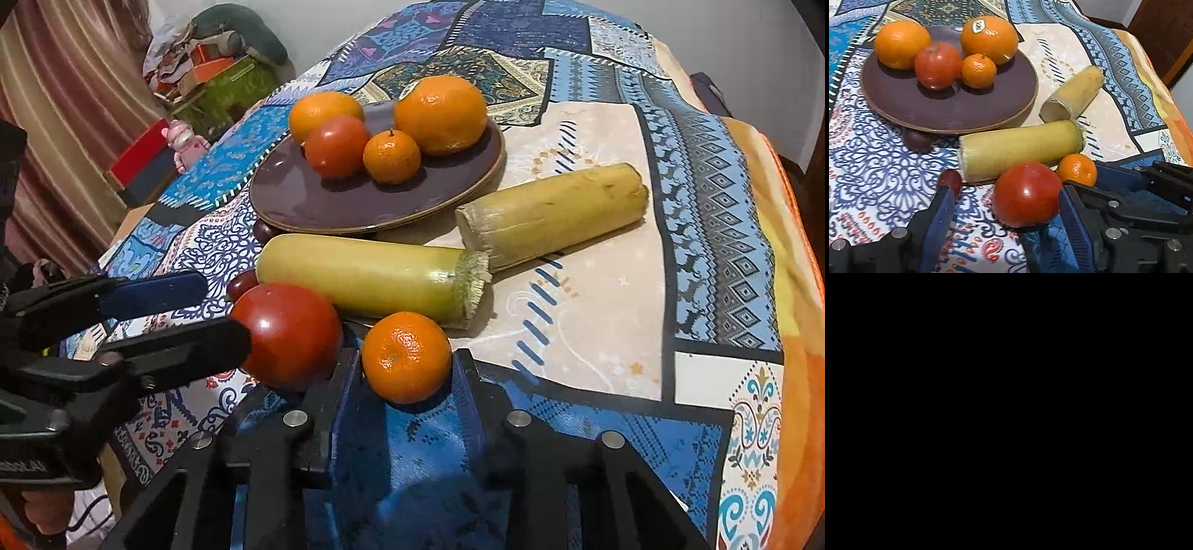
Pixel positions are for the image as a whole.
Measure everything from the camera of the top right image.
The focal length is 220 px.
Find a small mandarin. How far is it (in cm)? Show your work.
Location: (978, 70)
Edges: (973, 88), (983, 55)
Size in the image = sqrt((983 - 973)**2 + (88 - 55)**2) = 34 px
Physical size ~ 3.5 cm
Depth = focal length * physical size / size in the image = 220 * 3.5 / 34 = 22.6 cm
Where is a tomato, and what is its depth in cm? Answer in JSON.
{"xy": [938, 65], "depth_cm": 18.4}
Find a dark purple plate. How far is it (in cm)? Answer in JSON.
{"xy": [893, 103], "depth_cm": 17.9}
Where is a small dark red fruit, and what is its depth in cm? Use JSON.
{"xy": [951, 180], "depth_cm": 14.6}
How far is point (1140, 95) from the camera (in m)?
0.278
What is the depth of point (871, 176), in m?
0.139
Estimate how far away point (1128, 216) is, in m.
0.110
